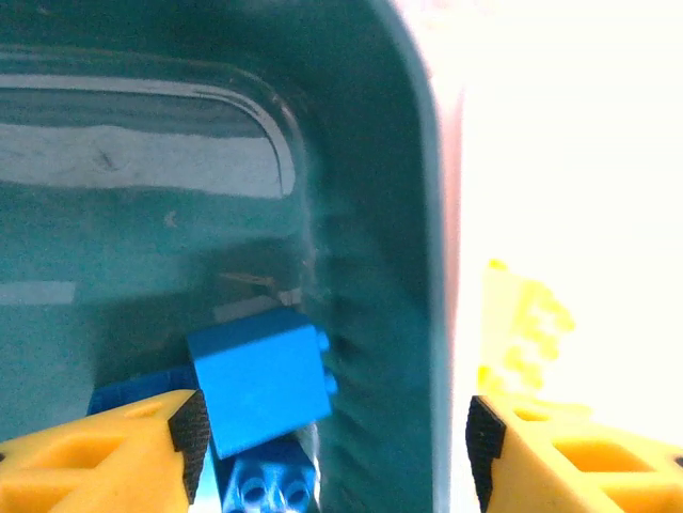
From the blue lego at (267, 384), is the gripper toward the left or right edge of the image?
right

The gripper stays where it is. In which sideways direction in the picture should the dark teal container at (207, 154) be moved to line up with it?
right

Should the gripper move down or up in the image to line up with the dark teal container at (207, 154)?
up

